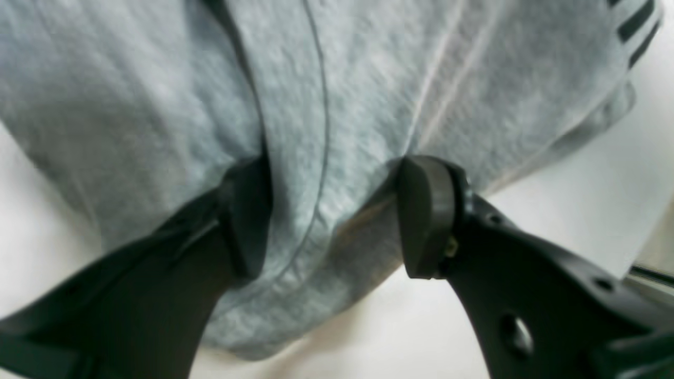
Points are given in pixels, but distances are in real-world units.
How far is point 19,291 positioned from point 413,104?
199 mm

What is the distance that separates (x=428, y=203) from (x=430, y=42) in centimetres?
5.9

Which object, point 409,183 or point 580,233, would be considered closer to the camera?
point 409,183

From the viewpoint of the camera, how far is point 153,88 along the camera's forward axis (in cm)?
9.2

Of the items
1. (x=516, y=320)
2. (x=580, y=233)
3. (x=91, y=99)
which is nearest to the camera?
(x=516, y=320)

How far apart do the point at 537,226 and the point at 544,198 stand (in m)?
0.016

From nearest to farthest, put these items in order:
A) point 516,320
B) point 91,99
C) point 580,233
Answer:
point 516,320, point 91,99, point 580,233

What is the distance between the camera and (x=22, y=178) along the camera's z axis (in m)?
0.128

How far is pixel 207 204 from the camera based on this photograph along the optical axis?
0.274ft

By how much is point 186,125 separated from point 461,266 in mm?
98

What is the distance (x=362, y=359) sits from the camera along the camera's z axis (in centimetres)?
15.0

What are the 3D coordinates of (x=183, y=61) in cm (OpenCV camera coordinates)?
(-5.3, -4.4, 9.5)

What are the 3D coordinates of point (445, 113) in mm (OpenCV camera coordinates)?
(38, -30, 107)

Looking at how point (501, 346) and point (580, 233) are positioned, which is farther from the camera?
point (580, 233)

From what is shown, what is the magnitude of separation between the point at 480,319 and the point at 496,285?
1.4 centimetres

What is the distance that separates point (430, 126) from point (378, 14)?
43 mm

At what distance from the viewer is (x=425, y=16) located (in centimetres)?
9.8

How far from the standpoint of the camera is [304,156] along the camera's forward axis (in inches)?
3.79

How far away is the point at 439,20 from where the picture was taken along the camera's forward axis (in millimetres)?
99

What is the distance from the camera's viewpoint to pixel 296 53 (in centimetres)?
9.3

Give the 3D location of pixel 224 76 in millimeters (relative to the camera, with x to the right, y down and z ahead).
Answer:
(-41, -40, 98)

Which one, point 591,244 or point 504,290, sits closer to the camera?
point 504,290

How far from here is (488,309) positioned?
0.075m
